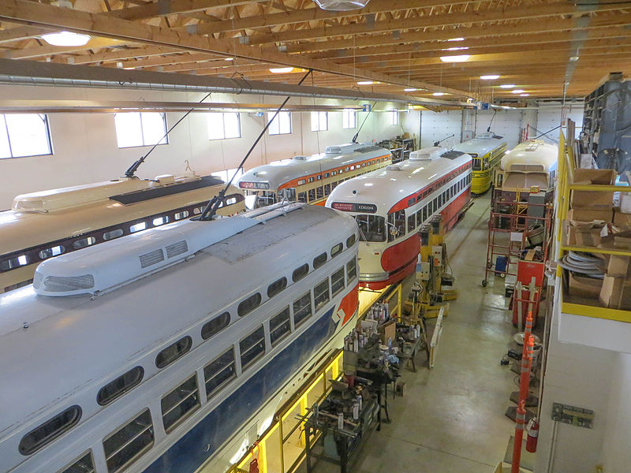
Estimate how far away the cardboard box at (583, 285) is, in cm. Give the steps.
Opposite edges: (568, 283), (601, 289)
Physical size: about 27.7 cm
Apparent size = sqrt((601 - 568)^2 + (289 - 283)^2) = 34 px
Focal length: about 450 px
Depth = focal length * physical size / apparent size = 450 * 27.7 / 34 = 366.6 cm
